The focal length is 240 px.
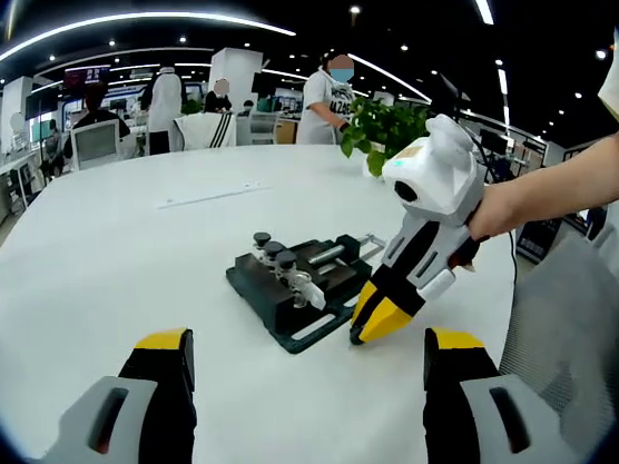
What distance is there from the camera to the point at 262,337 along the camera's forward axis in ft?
0.67

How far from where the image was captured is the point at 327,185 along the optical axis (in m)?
0.67

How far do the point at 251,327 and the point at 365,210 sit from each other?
0.40 meters

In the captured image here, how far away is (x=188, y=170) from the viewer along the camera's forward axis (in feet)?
2.14

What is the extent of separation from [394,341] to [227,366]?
0.546 feet

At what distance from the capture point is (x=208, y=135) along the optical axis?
1.08m

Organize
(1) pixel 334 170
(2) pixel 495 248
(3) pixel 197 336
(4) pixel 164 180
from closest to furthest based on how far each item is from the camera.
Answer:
1. (3) pixel 197 336
2. (2) pixel 495 248
3. (4) pixel 164 180
4. (1) pixel 334 170

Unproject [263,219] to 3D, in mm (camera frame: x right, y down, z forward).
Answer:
(-85, -23, 429)

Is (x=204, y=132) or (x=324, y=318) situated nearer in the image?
(x=324, y=318)

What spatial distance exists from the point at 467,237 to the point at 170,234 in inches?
15.69

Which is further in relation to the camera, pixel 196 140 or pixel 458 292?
pixel 196 140

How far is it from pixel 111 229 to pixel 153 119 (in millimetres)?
1763

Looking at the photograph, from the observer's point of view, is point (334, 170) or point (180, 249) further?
point (334, 170)

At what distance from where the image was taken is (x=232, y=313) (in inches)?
8.87

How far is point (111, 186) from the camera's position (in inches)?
19.76

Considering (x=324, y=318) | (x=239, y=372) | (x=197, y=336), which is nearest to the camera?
(x=239, y=372)

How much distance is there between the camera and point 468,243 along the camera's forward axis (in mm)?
165

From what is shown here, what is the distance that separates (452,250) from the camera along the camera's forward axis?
0.548 feet

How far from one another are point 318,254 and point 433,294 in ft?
0.46

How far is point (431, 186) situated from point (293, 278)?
14.5 cm

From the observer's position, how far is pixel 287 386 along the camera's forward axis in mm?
162

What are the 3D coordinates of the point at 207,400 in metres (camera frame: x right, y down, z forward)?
(-0.078, 0.131, 0.135)

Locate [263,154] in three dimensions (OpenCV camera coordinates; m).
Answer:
(-0.197, -0.335, 0.959)
